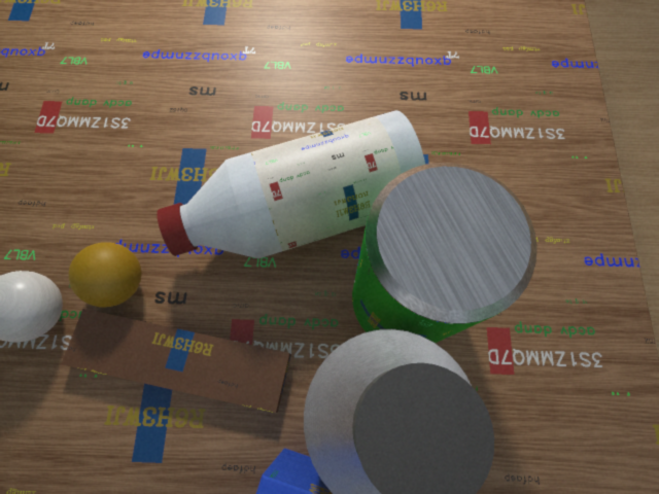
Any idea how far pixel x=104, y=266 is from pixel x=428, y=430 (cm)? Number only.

21.7

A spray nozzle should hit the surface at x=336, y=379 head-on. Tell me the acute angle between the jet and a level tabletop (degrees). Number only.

26

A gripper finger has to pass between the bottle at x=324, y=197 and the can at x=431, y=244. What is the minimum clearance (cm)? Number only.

1.4

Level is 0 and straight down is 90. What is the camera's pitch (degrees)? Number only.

71

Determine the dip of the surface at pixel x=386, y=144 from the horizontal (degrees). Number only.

4

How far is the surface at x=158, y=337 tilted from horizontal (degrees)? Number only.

0

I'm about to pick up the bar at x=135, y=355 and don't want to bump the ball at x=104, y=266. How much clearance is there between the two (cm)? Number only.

0.4

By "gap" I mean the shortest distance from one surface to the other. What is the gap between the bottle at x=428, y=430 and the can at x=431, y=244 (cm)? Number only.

0.7

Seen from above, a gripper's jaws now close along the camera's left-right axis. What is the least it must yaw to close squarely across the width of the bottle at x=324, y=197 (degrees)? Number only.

73

